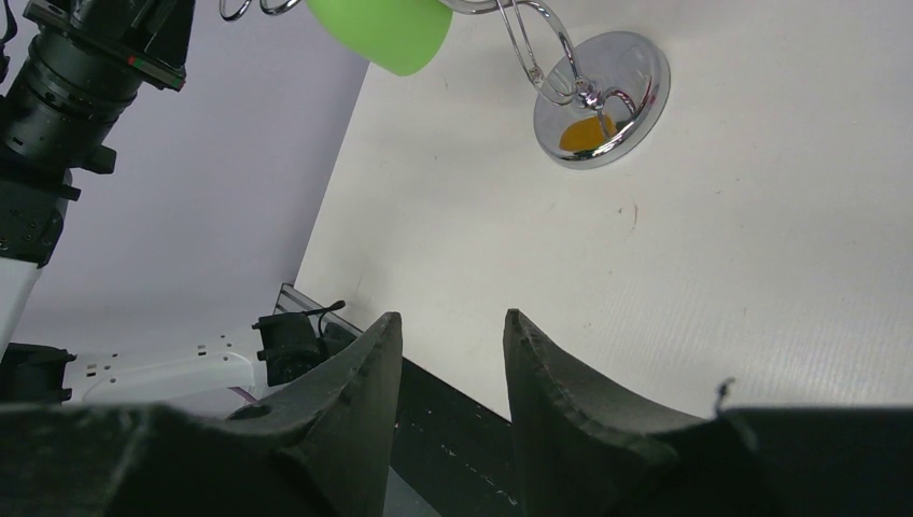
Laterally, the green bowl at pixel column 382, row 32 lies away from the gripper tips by 2.1 inches to the left.
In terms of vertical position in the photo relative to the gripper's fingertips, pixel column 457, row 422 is further down.
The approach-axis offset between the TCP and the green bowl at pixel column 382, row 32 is 10.1 inches.
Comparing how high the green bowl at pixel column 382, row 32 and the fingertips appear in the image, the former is higher.
